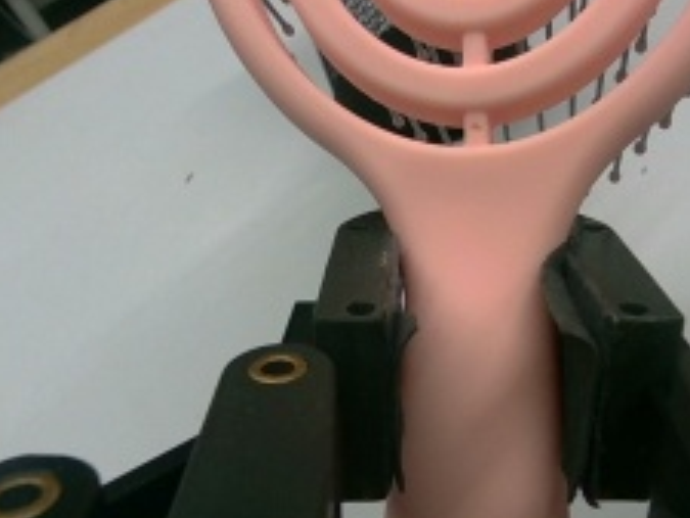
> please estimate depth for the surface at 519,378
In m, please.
0.088 metres.
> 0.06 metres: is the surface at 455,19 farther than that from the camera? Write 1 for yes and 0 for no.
1
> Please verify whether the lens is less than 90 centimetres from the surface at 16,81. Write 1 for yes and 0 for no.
1
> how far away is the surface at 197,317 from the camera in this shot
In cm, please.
23.3 centimetres.
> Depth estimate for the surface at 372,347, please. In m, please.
0.079 metres.
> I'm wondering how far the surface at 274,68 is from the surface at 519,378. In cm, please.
5.9 centimetres.
